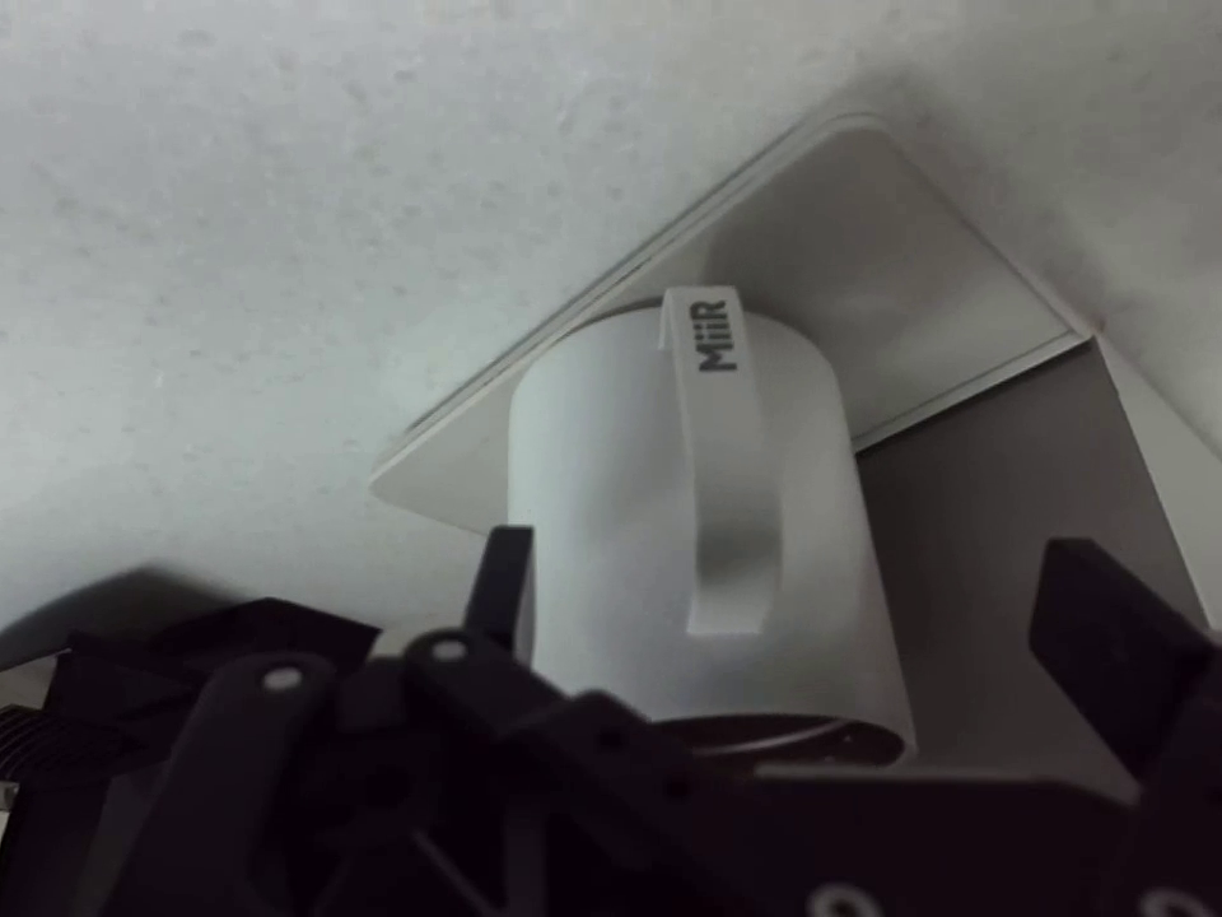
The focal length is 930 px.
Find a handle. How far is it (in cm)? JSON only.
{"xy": [732, 482], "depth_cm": 15.3}
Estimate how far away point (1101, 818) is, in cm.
9.0
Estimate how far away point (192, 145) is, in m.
0.202
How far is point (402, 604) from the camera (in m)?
0.402
